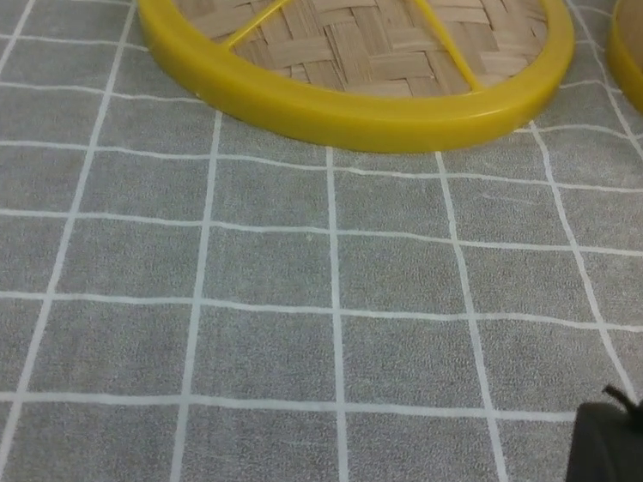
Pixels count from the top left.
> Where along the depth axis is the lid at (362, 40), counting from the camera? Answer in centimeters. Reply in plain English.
The lid at (362, 40) appears at a camera distance of 34.3 cm.
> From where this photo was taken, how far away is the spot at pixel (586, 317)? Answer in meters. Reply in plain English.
The estimated depth of the spot at pixel (586, 317) from the camera is 0.276 m.
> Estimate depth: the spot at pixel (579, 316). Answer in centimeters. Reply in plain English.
From the lens, the spot at pixel (579, 316) is about 27.6 cm away.
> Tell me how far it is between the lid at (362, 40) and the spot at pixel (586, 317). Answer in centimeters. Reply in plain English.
The estimated distance from the spot at pixel (586, 317) to the lid at (362, 40) is 15.4 cm.
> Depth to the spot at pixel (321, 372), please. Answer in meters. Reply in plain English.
From the viewpoint of this photo, the spot at pixel (321, 372) is 0.242 m away.
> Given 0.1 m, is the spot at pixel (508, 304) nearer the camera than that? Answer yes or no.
No.
